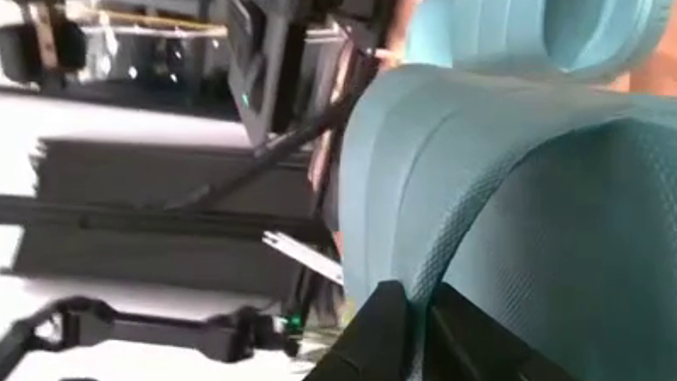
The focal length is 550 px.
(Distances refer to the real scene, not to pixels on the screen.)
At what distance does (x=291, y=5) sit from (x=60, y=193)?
321.1cm

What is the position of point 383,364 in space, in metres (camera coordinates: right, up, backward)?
(0.006, -0.022, -0.069)

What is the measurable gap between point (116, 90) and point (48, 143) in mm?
601

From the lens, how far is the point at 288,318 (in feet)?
3.357

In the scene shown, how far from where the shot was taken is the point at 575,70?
30.2cm

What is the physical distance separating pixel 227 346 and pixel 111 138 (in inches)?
125.68

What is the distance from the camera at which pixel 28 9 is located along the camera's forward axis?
419 mm

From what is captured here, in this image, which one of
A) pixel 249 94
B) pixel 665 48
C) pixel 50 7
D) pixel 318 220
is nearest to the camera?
pixel 665 48

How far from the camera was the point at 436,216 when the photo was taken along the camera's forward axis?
98 millimetres

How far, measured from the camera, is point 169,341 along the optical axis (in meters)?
0.964

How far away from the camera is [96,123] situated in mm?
3821

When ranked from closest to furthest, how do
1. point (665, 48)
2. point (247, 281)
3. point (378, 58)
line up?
point (665, 48) → point (378, 58) → point (247, 281)

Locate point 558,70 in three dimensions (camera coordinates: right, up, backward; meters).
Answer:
(0.125, 0.068, -0.307)

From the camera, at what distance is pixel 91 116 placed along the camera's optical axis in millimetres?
3829

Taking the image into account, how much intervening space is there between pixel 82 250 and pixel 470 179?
3.645m

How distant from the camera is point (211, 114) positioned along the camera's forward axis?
4036 mm

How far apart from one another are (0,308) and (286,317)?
2.868 metres

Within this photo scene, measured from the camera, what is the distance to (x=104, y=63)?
3.897 m

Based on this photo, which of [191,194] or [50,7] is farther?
[191,194]

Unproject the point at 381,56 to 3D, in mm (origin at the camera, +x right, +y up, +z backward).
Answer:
(60, 181, -753)

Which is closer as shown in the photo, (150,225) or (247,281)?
(150,225)

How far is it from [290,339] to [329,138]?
0.382 metres

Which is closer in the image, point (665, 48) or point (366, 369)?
point (366, 369)
